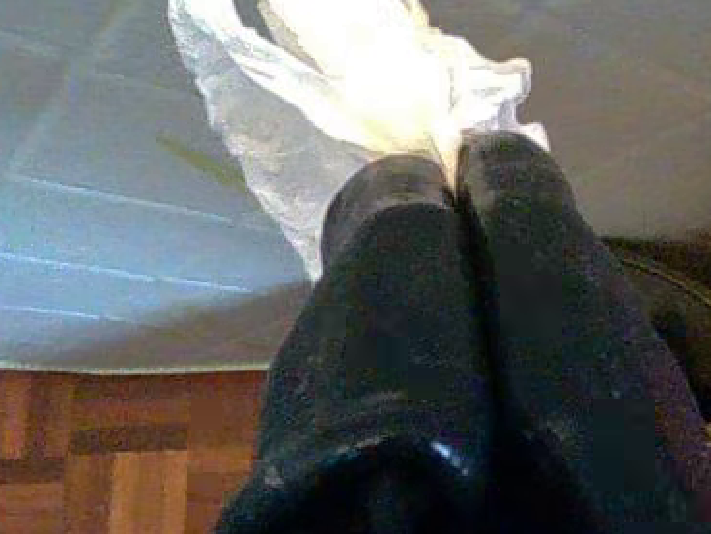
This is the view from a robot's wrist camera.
**The crumpled white tissue at (327, 70) is how far from the camera, in cm?**
11.2

**The point at (196, 260) is how far from the camera, in cm?**
44.2

**The point at (49, 505) is how far from the camera, in cm?**
80.1

**The point at (205, 229) is how far from the camera, in cm?**
39.3

**The point at (663, 235) is how far from the camera, in cm?**
42.9

**The point at (317, 78) is how far from the camera, in cm?**
11.1

